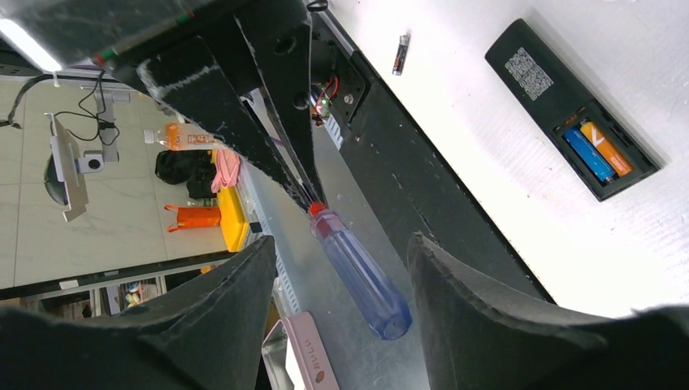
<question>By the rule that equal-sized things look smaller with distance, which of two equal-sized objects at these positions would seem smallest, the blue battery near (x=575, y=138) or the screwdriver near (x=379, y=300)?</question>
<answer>the blue battery</answer>
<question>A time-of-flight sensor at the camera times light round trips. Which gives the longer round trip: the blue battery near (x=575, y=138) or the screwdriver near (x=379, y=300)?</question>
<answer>the blue battery</answer>
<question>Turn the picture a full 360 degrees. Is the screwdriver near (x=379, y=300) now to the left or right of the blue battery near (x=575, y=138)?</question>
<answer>left</answer>
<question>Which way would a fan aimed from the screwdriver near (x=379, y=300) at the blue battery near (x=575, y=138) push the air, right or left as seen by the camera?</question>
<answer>right</answer>
